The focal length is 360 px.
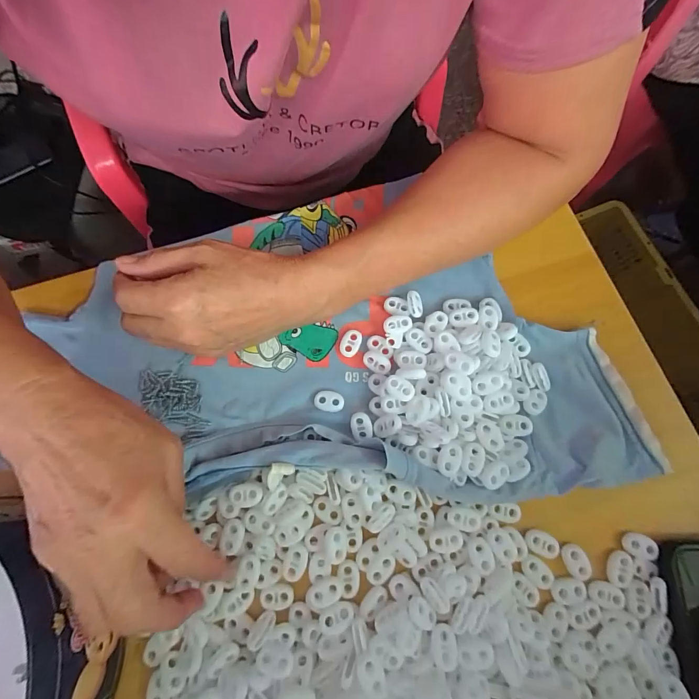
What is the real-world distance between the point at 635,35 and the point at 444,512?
30.8cm

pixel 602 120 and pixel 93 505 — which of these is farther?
pixel 602 120

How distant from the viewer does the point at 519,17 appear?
0.645ft

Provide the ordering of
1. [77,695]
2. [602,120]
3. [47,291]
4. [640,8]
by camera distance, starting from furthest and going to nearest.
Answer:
[47,291] → [602,120] → [77,695] → [640,8]

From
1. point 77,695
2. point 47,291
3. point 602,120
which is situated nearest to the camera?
point 77,695

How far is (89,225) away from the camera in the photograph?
623 mm

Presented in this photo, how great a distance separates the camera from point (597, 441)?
10.29 inches

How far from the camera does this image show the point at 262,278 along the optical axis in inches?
9.81

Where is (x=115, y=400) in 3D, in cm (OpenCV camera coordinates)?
(-13.5, 2.9, 21.1)

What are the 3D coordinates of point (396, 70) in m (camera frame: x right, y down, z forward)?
(0.030, -0.176, 0.227)

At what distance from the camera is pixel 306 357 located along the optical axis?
293 millimetres

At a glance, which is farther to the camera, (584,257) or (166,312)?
(584,257)

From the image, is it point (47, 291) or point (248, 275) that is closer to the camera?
point (248, 275)

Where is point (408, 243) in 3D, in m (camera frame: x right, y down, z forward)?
(0.042, -0.076, 0.257)

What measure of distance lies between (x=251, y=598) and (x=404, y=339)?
21.0 centimetres

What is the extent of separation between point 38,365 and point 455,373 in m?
0.25

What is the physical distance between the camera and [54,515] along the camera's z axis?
0.19 metres

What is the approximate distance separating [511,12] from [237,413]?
0.996 ft

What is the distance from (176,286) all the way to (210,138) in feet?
0.37

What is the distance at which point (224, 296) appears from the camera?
9.46 inches

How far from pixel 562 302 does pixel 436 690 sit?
314 millimetres

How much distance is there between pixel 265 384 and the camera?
289 millimetres

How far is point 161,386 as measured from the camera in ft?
0.93
